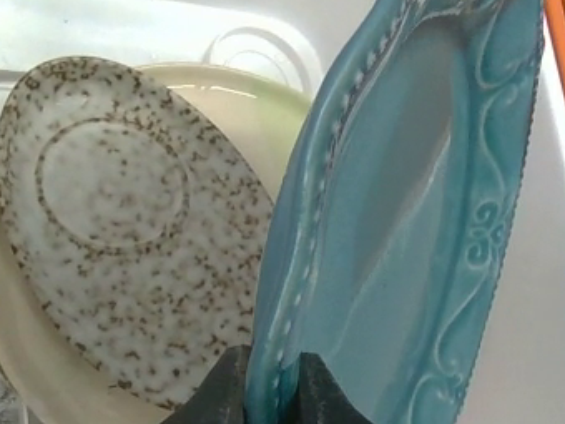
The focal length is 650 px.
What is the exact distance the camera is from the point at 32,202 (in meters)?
0.278

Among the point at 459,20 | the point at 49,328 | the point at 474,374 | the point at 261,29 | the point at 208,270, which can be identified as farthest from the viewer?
the point at 261,29

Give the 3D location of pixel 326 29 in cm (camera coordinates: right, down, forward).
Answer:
(2.6, -10.8, 40.4)

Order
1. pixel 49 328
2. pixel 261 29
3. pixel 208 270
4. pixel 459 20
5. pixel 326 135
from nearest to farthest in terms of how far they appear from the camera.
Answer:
pixel 326 135, pixel 459 20, pixel 49 328, pixel 208 270, pixel 261 29

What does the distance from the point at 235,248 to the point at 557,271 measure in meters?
0.147

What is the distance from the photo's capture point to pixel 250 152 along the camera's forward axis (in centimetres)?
33.0

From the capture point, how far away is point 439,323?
0.183 m

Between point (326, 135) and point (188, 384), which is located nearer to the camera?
point (326, 135)

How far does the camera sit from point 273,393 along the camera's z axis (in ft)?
0.374

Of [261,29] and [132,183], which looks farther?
[261,29]

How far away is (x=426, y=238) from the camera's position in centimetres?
18.2

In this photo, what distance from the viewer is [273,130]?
34.1 centimetres

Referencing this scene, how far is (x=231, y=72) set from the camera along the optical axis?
1.127 ft

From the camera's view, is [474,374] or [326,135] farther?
[474,374]

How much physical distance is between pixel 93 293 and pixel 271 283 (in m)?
0.175

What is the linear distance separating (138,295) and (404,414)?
5.49 inches

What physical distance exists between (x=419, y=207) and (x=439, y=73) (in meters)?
0.035

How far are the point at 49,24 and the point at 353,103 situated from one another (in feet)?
0.906

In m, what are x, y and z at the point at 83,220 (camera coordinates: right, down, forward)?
(-0.086, 0.004, 0.283)

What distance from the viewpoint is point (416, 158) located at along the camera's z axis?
0.176m

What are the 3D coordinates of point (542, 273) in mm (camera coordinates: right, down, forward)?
(120, 29, 299)

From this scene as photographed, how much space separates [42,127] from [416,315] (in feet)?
0.638

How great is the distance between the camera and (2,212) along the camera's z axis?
262 millimetres
